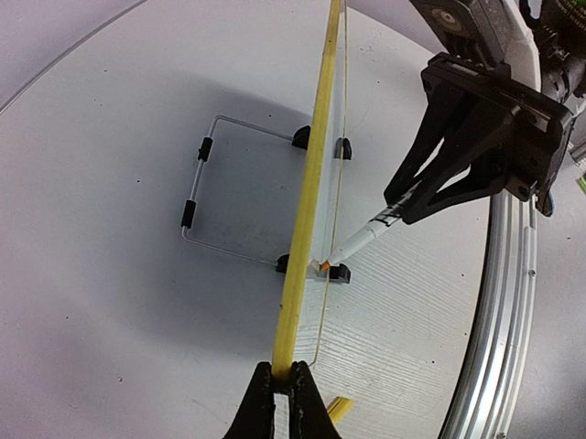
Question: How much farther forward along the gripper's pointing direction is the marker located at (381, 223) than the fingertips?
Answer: 3.3 inches.

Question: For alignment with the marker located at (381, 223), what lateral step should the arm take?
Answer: 2.0 inches to the right.

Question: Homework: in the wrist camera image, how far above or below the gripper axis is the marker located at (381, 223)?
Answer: 0.5 inches up.

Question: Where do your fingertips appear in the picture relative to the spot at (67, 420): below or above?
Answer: Above.

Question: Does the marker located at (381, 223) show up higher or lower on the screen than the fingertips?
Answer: Higher.

